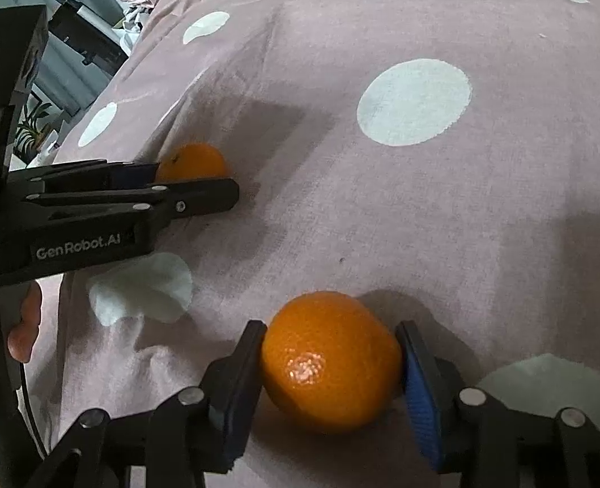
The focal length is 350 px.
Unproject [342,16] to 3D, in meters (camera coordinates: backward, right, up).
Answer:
(-0.228, 0.029, 0.178)

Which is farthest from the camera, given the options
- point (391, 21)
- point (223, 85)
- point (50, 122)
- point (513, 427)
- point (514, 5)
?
point (50, 122)

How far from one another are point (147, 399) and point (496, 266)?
15.0 cm

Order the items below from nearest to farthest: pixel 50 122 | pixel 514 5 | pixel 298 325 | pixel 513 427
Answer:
1. pixel 513 427
2. pixel 298 325
3. pixel 514 5
4. pixel 50 122

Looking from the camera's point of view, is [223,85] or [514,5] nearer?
[514,5]

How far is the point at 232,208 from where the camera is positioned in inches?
7.92

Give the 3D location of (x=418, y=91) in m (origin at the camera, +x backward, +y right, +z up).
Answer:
(-0.180, 0.068, 0.089)

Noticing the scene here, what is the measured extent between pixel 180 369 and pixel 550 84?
0.218 metres

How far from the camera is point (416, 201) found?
0.492ft

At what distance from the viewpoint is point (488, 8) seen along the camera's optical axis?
0.166m

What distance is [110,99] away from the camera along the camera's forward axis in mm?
402

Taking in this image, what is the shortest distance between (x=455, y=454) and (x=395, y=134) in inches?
6.17

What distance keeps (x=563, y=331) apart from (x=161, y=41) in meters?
0.563

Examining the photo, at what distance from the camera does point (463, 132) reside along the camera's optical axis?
0.153 m

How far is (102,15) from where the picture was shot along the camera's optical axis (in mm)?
1131

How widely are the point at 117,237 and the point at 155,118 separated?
0.231 m

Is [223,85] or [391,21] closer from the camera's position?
[391,21]

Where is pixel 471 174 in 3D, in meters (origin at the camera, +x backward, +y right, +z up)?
(-0.141, 0.076, 0.032)

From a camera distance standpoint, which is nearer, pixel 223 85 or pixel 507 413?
pixel 507 413

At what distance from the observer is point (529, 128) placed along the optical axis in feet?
0.427

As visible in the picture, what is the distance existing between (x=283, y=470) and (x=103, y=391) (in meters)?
0.104

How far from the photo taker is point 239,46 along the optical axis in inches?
9.96

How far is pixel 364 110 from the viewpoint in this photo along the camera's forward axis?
194mm
